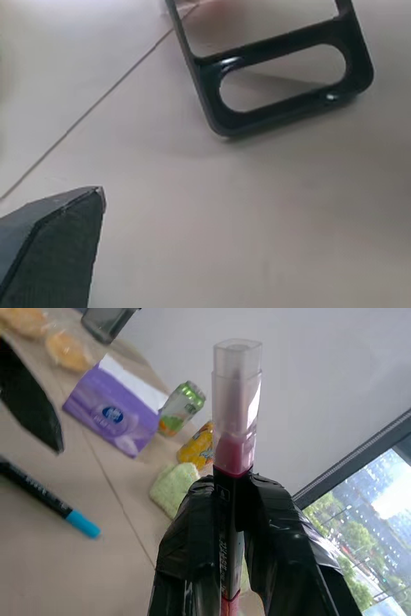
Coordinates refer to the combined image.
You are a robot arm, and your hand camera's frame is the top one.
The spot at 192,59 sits 23.2 cm from the camera.
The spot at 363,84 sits 23.5 cm from the camera.
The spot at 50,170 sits 25.1 cm from the camera.
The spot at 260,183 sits 21.7 cm from the camera.
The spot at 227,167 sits 22.8 cm from the camera.
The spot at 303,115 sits 24.5 cm from the camera.
